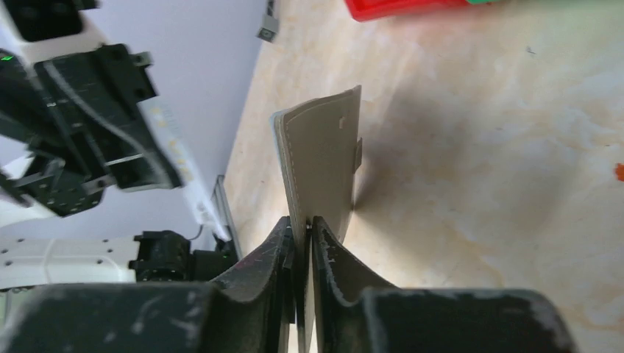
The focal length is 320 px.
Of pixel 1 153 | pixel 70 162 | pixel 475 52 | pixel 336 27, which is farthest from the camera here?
pixel 1 153

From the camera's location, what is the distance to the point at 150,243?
48.5cm

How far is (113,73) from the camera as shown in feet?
0.738

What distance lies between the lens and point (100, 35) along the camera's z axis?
24.1 cm

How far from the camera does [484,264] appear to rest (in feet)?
0.531

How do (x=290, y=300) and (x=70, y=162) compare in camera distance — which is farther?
(x=70, y=162)

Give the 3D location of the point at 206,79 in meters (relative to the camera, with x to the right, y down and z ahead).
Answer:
(-0.231, -0.216, 0.691)

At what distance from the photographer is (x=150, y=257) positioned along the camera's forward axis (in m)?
0.469

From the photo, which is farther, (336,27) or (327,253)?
(336,27)

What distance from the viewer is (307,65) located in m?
0.416

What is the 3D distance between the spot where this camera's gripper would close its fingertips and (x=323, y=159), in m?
0.031

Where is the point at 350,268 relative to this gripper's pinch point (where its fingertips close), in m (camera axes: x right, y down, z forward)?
(0.014, 0.004, -0.064)

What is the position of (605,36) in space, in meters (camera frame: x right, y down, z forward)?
(0.123, -0.060, 0.133)

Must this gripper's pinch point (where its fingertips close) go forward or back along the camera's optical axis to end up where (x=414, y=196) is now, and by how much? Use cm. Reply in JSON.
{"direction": "forward", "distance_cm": 6.4}

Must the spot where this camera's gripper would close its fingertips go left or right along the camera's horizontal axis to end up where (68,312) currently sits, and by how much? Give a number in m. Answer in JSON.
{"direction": "left", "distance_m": 0.021}

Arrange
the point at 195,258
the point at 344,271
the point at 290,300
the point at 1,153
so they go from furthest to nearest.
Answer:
the point at 1,153
the point at 195,258
the point at 290,300
the point at 344,271

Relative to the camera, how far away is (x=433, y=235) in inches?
7.64

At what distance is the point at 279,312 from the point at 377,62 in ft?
0.811

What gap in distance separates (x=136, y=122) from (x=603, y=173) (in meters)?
0.252

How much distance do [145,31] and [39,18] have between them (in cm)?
45.8

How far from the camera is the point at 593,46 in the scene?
13.6cm

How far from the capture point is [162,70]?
654 millimetres

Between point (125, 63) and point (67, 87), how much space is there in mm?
41

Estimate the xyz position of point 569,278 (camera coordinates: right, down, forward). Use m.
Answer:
(0.106, 0.041, 0.129)

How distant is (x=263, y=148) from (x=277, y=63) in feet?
0.483

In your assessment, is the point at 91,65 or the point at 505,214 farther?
the point at 91,65

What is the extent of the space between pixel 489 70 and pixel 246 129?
528 millimetres
